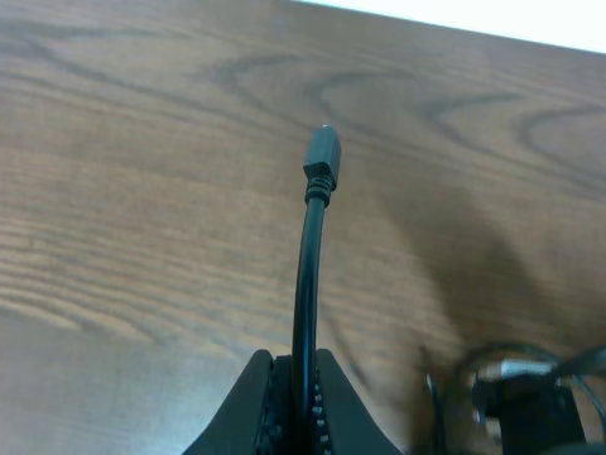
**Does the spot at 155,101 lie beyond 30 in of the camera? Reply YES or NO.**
NO.

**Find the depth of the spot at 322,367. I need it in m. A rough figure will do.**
0.08 m.

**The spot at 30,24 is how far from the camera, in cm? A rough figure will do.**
40 cm.

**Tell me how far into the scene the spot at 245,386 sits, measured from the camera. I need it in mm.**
73 mm.

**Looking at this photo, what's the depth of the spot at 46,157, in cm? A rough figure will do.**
36 cm.

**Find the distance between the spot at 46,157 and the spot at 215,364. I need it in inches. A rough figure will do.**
9 in.

